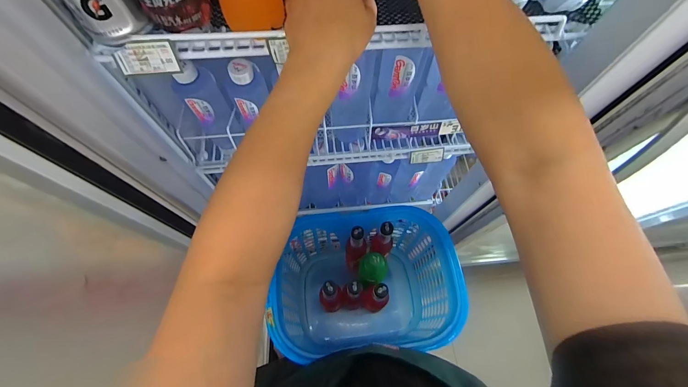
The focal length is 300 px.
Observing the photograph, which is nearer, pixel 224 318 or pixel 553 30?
pixel 224 318

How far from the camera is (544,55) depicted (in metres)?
0.214

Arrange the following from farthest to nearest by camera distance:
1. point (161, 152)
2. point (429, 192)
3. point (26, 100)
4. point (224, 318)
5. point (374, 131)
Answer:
point (429, 192) > point (374, 131) > point (161, 152) > point (26, 100) > point (224, 318)

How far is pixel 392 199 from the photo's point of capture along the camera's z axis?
82.9 cm

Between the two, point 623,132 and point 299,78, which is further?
point 623,132

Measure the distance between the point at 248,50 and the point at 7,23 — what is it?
0.184 meters

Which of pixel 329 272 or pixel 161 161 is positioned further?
pixel 329 272

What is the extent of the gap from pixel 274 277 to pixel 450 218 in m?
0.446

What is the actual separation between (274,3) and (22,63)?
0.731ft

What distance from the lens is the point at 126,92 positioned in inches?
14.64

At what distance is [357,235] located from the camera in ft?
2.271

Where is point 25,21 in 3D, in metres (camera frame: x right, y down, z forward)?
(-0.261, -0.141, 0.243)

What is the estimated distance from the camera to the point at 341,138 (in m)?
0.559

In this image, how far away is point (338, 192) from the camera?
2.618 ft

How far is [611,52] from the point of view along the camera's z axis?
1.035 feet

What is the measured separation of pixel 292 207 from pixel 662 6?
0.376 metres

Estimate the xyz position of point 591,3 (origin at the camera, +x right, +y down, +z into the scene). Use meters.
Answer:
(0.291, -0.223, 0.350)

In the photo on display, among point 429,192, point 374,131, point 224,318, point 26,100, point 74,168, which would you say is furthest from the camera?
point 429,192

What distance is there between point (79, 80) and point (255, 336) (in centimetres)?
30.7

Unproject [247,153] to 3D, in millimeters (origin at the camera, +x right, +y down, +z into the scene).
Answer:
(-82, -34, 254)

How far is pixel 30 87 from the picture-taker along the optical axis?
262mm

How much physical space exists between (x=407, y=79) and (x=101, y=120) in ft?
1.259

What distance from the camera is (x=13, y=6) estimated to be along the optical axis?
23.5 centimetres
